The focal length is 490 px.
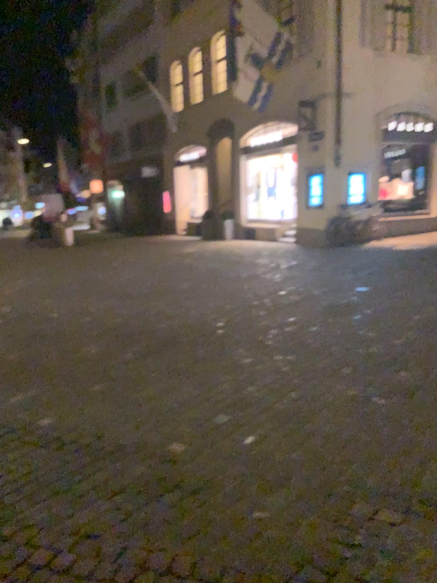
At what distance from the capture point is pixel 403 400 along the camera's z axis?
352cm

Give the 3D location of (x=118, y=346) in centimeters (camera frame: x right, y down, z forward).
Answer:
(-100, 62, 498)

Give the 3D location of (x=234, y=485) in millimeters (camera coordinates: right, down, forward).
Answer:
(89, 1054, 2594)

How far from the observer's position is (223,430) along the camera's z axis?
126 inches

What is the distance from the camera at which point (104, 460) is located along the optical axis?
2.90 meters

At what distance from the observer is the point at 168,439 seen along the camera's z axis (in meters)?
3.11

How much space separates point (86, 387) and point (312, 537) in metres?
2.36

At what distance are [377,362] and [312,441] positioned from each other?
1546 mm

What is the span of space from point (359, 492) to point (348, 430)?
0.65 meters

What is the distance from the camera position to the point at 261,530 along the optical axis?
7.35 feet

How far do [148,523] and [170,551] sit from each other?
0.74 feet

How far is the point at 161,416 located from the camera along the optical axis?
3424 mm

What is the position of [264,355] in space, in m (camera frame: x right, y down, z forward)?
(0.43, 0.65, 4.54)

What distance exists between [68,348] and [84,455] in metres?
2.18

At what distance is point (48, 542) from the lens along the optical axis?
2.23m

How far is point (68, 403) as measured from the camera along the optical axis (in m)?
3.72

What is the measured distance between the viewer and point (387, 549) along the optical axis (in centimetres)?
210
